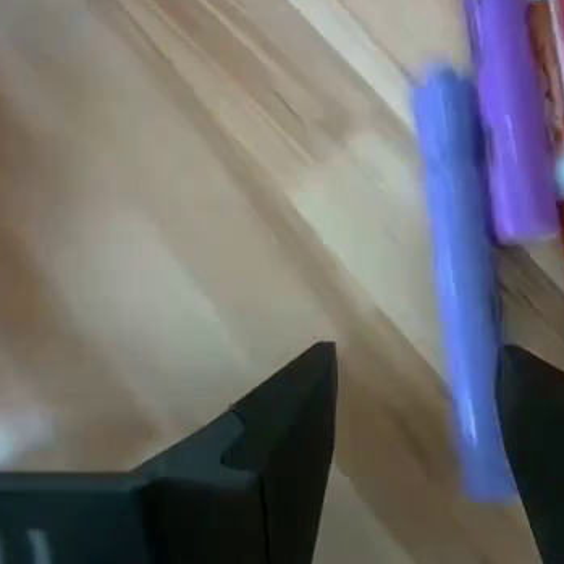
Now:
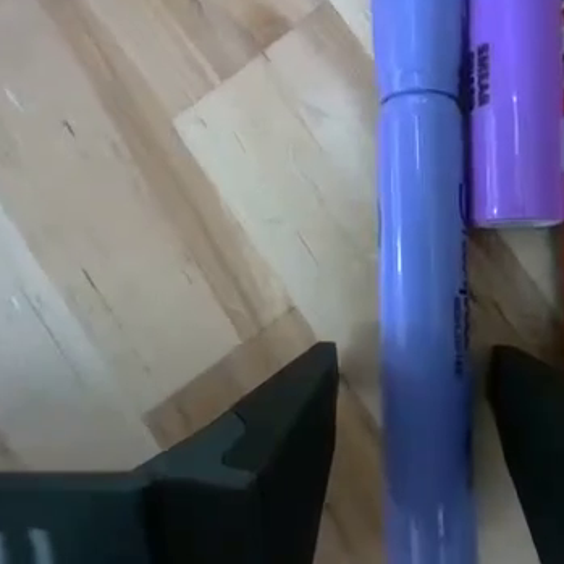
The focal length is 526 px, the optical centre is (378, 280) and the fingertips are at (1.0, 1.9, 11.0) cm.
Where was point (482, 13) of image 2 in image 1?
[486, 105]
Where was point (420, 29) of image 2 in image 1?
[448, 124]
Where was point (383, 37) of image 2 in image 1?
[424, 130]
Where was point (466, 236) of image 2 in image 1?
[496, 253]
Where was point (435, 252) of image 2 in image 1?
[472, 268]
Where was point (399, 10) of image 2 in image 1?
[433, 113]
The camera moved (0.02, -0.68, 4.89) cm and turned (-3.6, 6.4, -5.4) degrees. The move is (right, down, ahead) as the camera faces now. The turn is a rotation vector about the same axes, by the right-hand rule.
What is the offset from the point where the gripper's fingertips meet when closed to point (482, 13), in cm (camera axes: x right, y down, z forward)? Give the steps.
In image 1: (486, 105)
Lens distortion: small
Without the rotation = (486, 105) rotated by (3.6, -6.4, 5.4) degrees = (445, 79)
Shift in y = 79 − 13 = 66 px
Pixels from centre = 79 − 280 = -201 px
Depth = (focal length × move down − pixels from centre × move ahead) / shift = (526 × (-0.68) − (-201) × 4.89) / 66 = (-357.68 − (-982.89)) / 66 = 625.21 / 66 = 9.5 cm
Right of the camera = (x − centre x) × depth / focal length = (482 − 378) × 9.5 / 526 = 1.9 cm
Down from the camera = (y − centre y) × depth / focal length = (13 − 280) × 9.5 / 526 = -4.8 cm
Offset = (right, down, depth) − fingertips = (1.9, -4.8, 9.5) − (1.0, 1.9, 11.0) = (0.9, -6.7, -1.5) cm
Between the fingers? no
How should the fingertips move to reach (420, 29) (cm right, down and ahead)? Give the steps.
In image 1: (448, 124)
Lens distortion: small
Without the rotation = (448, 124) rotated by (3.6, -6.4, 5.4) degrees = (406, 94)
Shift in y = 94 − 29 = 65 px
Pixels from centre = 94 − 280 = -186 px
Depth = (focal length × move down − pixels from centre × move ahead) / shift = (526 × (-0.68) − (-186) × 4.89) / 65 = (-357.68 − (-909.54)) / 65 = 551.86 / 65 = 8.5 cm
Right of the camera = (x − centre x) × depth / focal length = (420 − 378) × 8.5 / 526 = 0.7 cm
Down from the camera = (y − centre y) × depth / focal length = (29 − 280) × 8.5 / 526 = -4.1 cm
Offset = (right, down, depth) − fingertips = (0.7, -4.1, 8.5) − (1.0, 1.9, 11.0) = (-0.3, -6.0, -2.5) cm
Between the fingers? no
